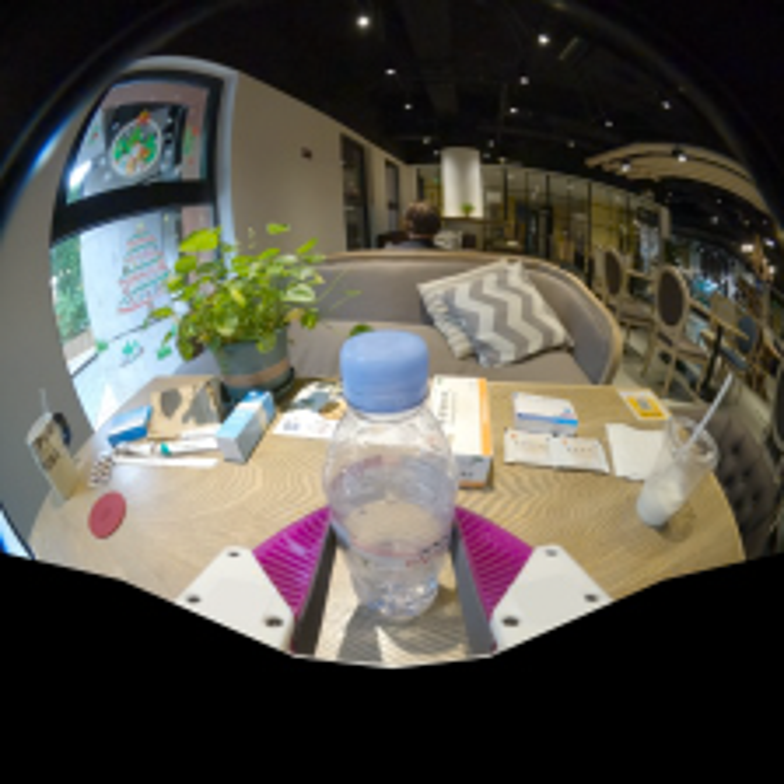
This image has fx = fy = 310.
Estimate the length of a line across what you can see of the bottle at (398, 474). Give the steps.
Physical size ≈ 5.3 cm
Endpoints: (323, 474), (456, 474)
Size in pixels = 456 - 323 = 133 px
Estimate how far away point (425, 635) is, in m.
0.178
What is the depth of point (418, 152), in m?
4.389
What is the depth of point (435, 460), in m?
0.111
